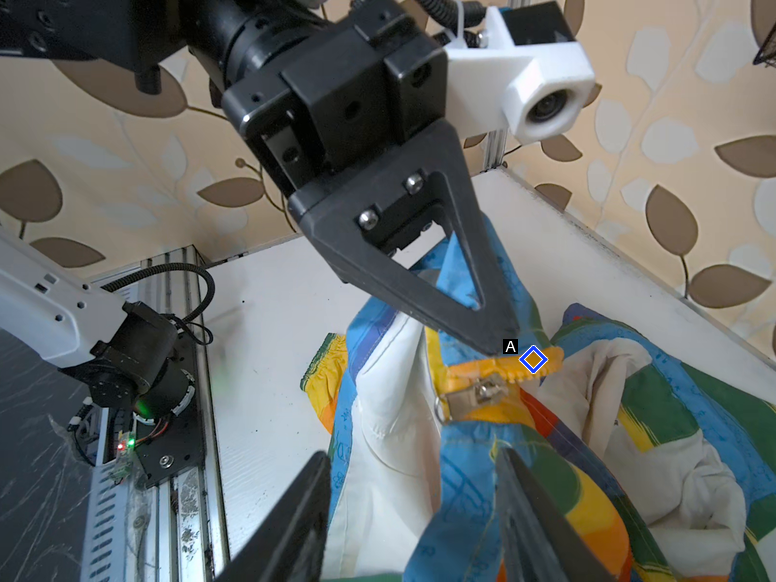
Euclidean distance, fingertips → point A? 6.3 cm
